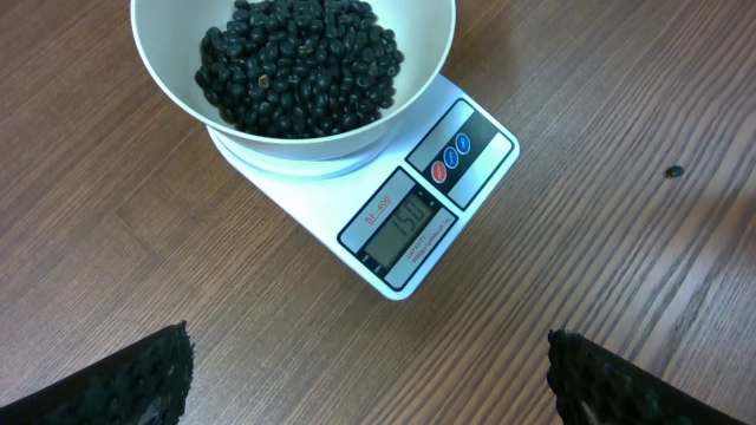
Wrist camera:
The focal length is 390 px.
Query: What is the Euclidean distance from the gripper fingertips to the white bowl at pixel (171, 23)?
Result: 219 mm, roughly.
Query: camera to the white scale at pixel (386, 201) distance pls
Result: I'd say 262 mm.
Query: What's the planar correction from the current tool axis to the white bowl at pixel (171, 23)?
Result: The sideways and vertical offset from the gripper's axis to the white bowl at pixel (171, 23) is 117 mm to the left and 75 mm up.
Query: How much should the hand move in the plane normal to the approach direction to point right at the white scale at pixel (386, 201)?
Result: In the tool frame, pointing the fingers straight at the white scale at pixel (386, 201) calls for a shift of 6 mm to the right and 36 mm down.
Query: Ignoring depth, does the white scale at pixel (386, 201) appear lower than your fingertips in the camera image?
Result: No.
